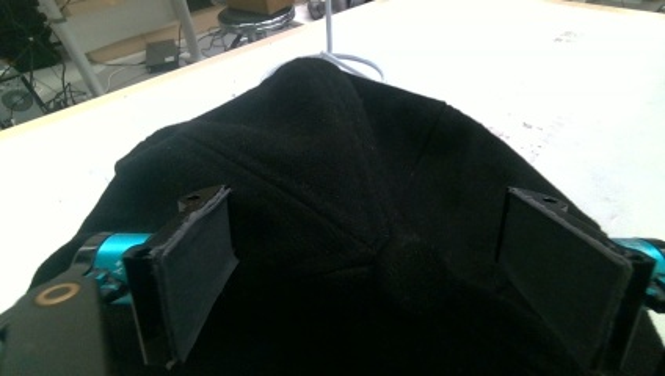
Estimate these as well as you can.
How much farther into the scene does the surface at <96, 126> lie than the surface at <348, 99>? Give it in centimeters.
About 16.8 centimeters.
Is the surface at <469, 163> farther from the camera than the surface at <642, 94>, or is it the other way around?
The surface at <642, 94>.
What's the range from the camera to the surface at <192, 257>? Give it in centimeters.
About 7.5 centimeters.
